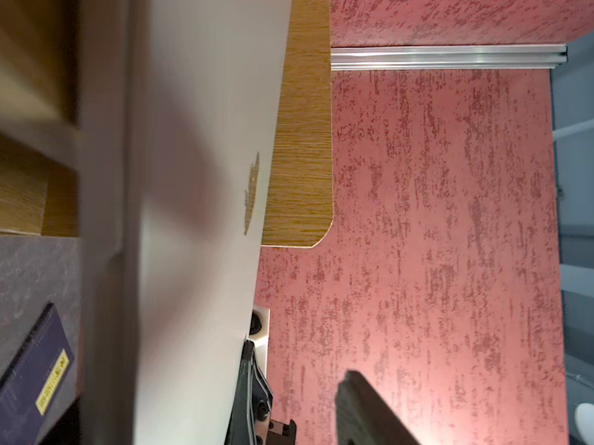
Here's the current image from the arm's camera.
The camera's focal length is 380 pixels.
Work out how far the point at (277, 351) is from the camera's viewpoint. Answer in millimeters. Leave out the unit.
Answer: 808
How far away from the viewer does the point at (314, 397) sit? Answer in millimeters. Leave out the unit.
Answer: 815
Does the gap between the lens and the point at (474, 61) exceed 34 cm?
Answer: Yes.
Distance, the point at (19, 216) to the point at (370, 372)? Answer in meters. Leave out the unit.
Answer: 0.724
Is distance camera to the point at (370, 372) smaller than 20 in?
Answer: No.
